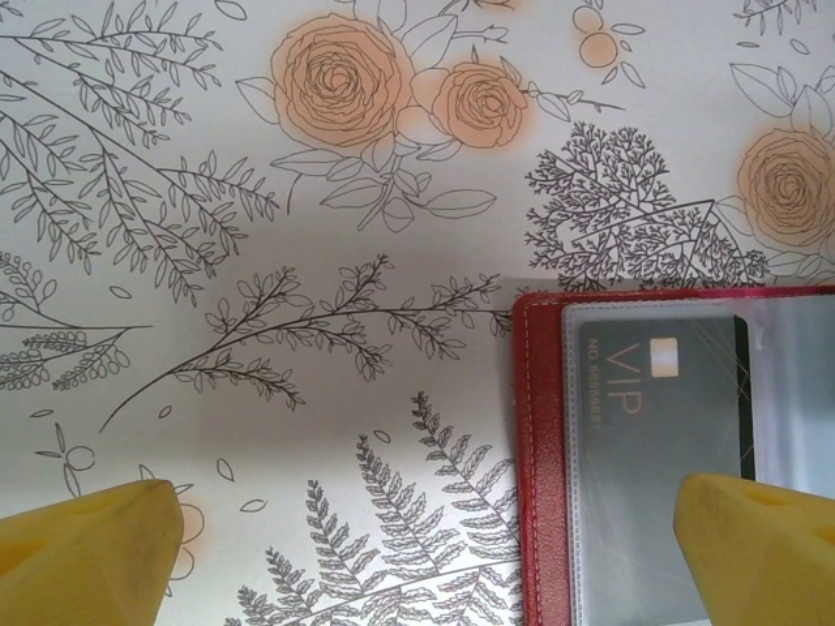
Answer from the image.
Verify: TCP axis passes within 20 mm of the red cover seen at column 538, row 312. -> no
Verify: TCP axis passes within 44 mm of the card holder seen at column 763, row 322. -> no
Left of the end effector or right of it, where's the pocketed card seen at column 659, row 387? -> The answer is right.
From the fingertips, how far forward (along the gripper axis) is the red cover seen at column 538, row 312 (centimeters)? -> Approximately 5.9 cm.
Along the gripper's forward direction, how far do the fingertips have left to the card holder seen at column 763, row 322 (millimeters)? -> About 67 mm along the axis.
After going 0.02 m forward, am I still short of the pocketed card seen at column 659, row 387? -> yes
